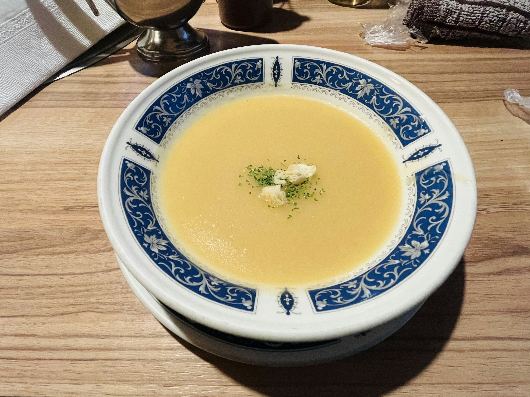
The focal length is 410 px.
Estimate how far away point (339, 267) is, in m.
0.237
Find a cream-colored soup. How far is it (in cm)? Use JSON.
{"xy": [263, 227], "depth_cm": 25.7}
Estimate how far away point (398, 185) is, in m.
0.273
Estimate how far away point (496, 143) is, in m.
0.320
